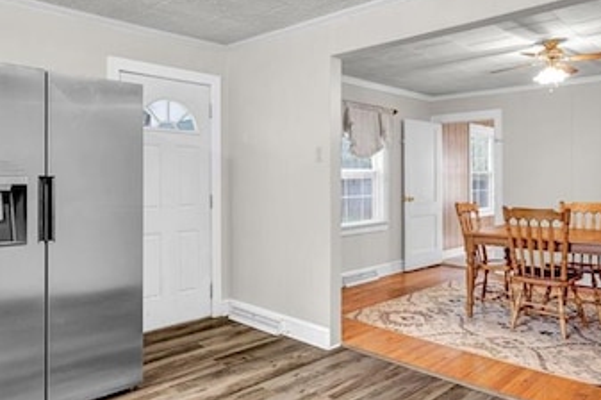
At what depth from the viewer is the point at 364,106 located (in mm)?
5862

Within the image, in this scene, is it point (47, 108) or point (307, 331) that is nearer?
point (47, 108)

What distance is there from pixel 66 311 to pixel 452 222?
5.79 meters

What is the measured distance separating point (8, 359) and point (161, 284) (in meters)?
1.64

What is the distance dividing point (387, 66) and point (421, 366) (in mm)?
3223

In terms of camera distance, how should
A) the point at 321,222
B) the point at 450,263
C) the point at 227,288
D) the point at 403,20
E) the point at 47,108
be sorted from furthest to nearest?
the point at 450,263 → the point at 227,288 → the point at 321,222 → the point at 403,20 → the point at 47,108

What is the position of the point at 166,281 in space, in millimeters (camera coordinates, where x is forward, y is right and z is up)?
(4160, -1114, -673)

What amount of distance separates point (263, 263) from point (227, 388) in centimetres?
137

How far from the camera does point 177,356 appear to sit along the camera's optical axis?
355cm

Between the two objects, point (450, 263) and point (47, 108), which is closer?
point (47, 108)

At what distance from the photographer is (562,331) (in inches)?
149

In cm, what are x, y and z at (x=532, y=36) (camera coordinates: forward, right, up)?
(409, 200, 141)

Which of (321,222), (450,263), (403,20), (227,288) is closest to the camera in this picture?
(403,20)

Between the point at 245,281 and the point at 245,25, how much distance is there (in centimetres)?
218

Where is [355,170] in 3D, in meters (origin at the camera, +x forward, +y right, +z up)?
(6.04, 0.70, 0.37)

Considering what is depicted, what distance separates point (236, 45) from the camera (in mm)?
4402

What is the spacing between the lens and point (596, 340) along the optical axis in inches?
150

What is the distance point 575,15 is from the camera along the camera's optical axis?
3.55 metres

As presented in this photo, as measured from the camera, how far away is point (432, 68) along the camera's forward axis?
5337 mm

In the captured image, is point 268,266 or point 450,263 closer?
point 268,266

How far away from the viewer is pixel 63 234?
268 centimetres

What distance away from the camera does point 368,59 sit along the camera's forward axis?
4.98 meters

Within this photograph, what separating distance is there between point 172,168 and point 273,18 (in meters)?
1.49
